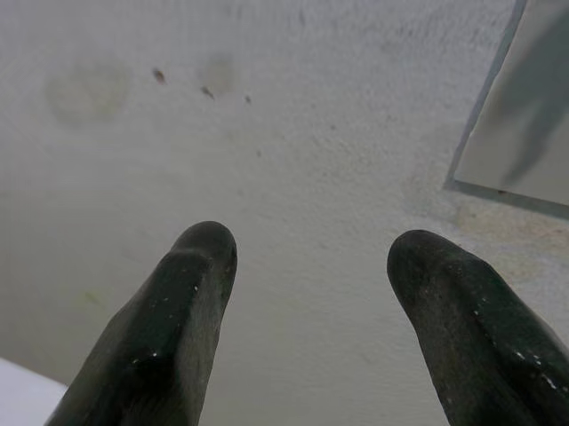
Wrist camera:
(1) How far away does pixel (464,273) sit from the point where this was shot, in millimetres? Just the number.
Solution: 72
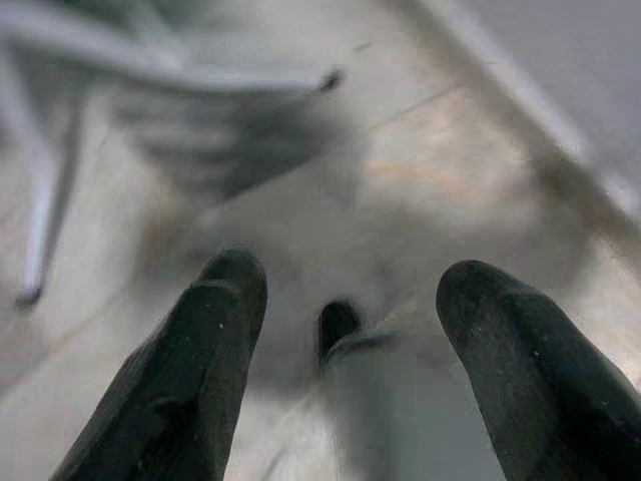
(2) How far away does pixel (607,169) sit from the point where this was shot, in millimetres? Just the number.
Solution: 567
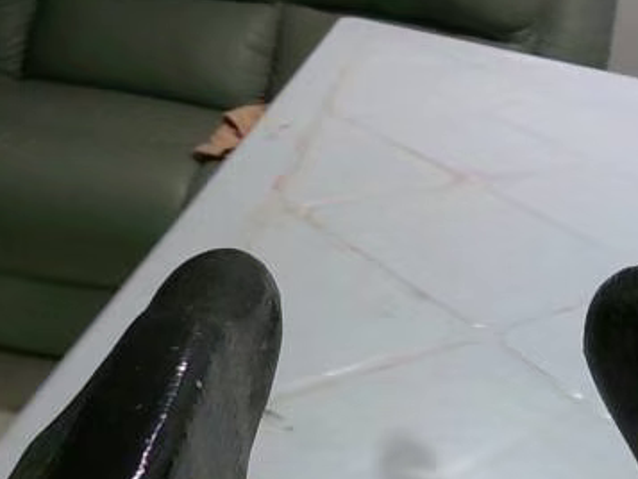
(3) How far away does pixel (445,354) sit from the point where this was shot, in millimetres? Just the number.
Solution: 255
